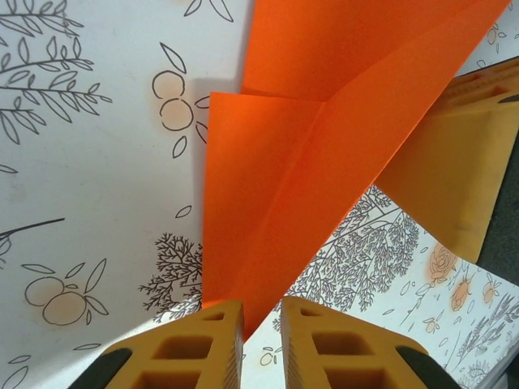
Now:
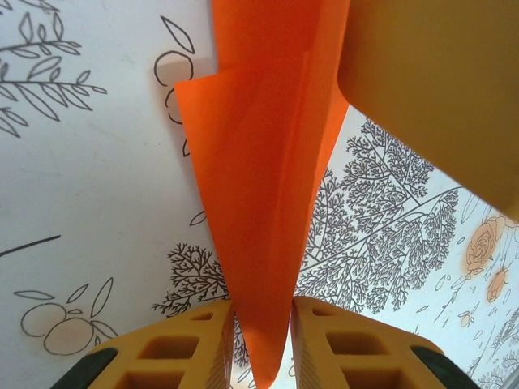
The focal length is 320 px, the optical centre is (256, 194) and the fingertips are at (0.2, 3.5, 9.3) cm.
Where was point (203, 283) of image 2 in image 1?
[184, 270]
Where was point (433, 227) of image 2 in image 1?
[397, 235]
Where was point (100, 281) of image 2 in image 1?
[95, 261]
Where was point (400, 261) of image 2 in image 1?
[366, 264]
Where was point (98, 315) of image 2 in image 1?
[91, 291]
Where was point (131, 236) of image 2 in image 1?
[125, 223]
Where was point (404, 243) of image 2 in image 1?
[369, 248]
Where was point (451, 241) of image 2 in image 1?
[414, 249]
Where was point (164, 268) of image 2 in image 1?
[151, 254]
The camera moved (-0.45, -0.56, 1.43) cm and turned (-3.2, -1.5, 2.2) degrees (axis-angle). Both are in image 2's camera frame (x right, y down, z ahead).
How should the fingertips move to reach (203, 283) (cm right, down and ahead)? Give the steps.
In image 1: (184, 270)
Lens distortion: small
Corrected for the turn = (184, 270) rotated by (3.2, 1.5, -2.2) degrees = (196, 253)
Disparity in y = 253 - 283 = -30 px
Pixels from centre = 253 - 194 = 59 px
Depth = (focal length × move down - pixels from centre × move ahead) / disparity = (320 × (-0.56) - 59 × 1.43) / (-30) = (-179.2 - 84.37) / (-30) = -263.57 / (-30) = 8.8 cm
Right of the camera = (x - centre x) × depth / focal length = (203 - 256) × 8.8 / 320 = -1.5 cm
Down from the camera = (y - centre y) × depth / focal length = (283 - 194) × 8.8 / 320 = 2.4 cm
From the fingertips = (right, down, depth) - fingertips = (-1.5, 2.4, 8.8) - (0.2, 3.5, 9.3) = (-1.7, -1.1, -0.5) cm
Between the fingers? maybe
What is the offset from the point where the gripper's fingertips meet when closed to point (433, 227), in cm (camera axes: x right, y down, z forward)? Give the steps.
In image 1: (397, 235)
Lens distortion: small
Corrected for the turn = (397, 235) rotated by (3.2, 1.5, -2.2) degrees = (408, 212)
Disparity in x = 408 - 433 = -25 px
Pixels from centre = 408 - 256 = 152 px
Depth = (focal length × move right - pixels from centre × move ahead) / disparity = (320 × (-0.45) - 152 × 1.43) / (-25) = (-144 - 217.36) / (-25) = -361.36 / (-25) = 14.5 cm
Right of the camera = (x - centre x) × depth / focal length = (433 - 256) × 14.5 / 320 = 8.0 cm
Down from the camera = (y - centre y) × depth / focal length = (227 - 194) × 14.5 / 320 = 1.5 cm
From the fingertips = (right, down, depth) - fingertips = (8.0, 1.5, 14.5) - (0.2, 3.5, 9.3) = (7.8, -2.0, 5.2) cm
Between the fingers? no
